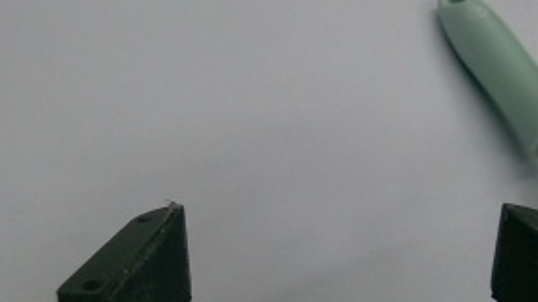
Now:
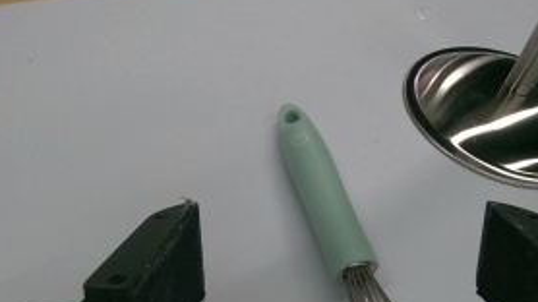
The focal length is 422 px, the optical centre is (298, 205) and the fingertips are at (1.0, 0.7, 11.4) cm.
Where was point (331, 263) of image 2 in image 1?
[524, 135]
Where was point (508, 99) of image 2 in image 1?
out of view
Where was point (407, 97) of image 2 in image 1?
out of view
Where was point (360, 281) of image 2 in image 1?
out of view
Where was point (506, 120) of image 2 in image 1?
out of view
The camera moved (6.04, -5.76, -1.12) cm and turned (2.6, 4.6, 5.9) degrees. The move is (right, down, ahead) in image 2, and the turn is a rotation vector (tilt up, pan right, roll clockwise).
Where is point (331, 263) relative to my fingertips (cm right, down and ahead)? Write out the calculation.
Match in image 1: (524, 135)
Lens distortion: small
With the camera's turn undone = (524, 135) rotated by (-2.6, -4.6, -5.9) degrees = (474, 137)
Shift in x = 474 − 331 = 143 px
Pixels from centre = 474 − 298 = 176 px
Depth = (focal length × move right − pixels from centre × move ahead) ÷ shift = (422 × 6.04 − 176 × (-1.12)) ÷ 143 = (2548.88 − (-197.12)) ÷ 143 = 2746 ÷ 143 = 19.2 cm
Right of the camera = (x − centre x) × depth ÷ focal length = (331 − 298) × 19.2 ÷ 422 = 1.5 cm
Down from the camera = (y − centre y) × depth ÷ focal length = (263 − 205) × 19.2 ÷ 422 = 2.6 cm
Offset = (right, down, depth) − fingertips = (1.5, 2.6, 19.2) − (1.0, 0.7, 11.4) = (0.5, 1.9, 7.8) cm
Between the fingers? no
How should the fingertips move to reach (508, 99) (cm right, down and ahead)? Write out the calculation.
Match in image 1: out of view, so can't triangulate
Depth by eye ≈ 28.4 cm
Right of the camera = (x − centre x) × depth ÷ focal length = (508 − 298) × 28.4 ÷ 422 = 14.1 cm
Down from the camera = (y − centre y) × depth ÷ focal length = (99 − 205) × 28.4 ÷ 422 = -7.1 cm
Offset = (right, down, depth) − fingertips = (14.1, -7.1, 28.4) − (1.0, 0.7, 11.4) = (13.1, -7.8, 17.0) cm
Between the fingers? no
